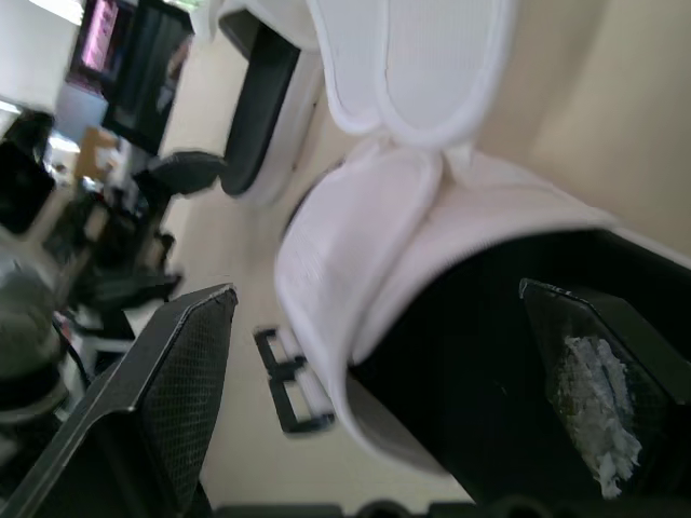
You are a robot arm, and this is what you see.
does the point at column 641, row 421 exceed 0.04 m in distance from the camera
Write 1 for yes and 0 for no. 1
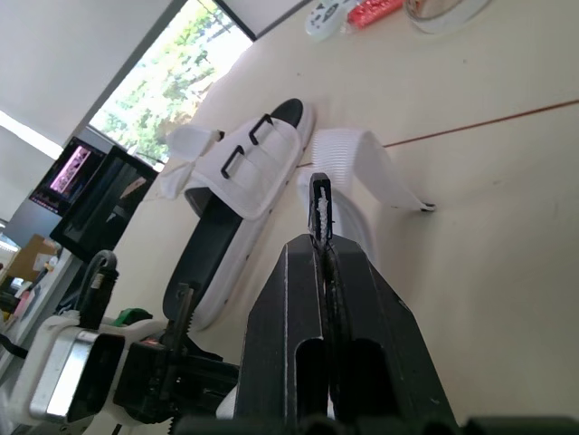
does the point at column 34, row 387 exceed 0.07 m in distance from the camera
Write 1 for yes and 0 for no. 1
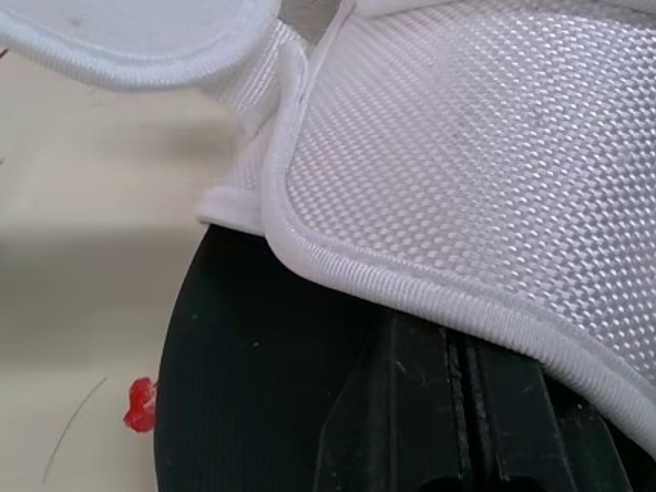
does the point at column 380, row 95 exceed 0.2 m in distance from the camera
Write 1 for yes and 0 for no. 0
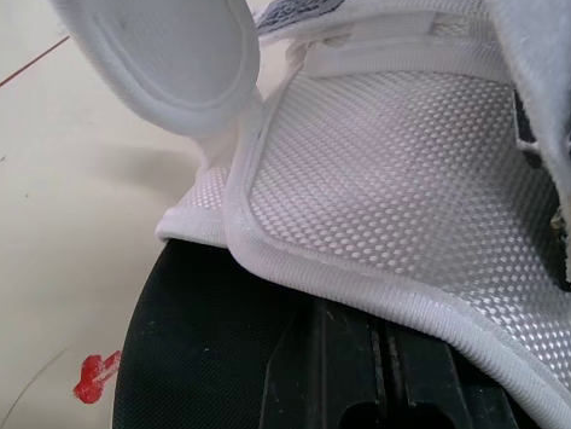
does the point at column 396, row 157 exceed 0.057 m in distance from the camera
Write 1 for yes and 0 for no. 1
